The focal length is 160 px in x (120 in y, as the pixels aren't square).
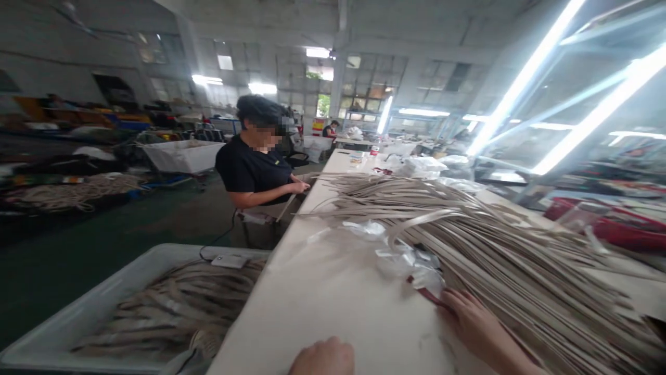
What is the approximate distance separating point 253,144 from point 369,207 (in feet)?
2.139

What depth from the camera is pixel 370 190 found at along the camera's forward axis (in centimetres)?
74.4

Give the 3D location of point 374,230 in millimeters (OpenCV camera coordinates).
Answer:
(124, 169, 511)

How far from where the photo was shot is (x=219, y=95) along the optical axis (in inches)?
290.86

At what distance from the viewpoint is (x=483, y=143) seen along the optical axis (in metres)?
1.390

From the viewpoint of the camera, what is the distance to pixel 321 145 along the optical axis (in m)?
4.282

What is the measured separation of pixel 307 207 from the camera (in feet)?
2.318

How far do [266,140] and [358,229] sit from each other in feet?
2.526

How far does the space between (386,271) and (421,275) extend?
3.37 inches

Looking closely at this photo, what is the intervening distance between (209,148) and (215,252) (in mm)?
1846

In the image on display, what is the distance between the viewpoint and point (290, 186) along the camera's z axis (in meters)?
0.872

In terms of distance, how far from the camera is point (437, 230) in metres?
0.522

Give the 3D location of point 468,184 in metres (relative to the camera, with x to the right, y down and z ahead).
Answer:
(0.943, -0.046, 1.154)

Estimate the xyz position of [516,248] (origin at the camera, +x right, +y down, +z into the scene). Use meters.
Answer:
(0.536, 0.230, 0.482)

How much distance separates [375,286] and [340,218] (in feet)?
0.947

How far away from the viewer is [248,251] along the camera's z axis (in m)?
0.891

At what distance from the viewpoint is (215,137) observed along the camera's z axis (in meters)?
4.114

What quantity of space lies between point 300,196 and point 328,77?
30.171 ft
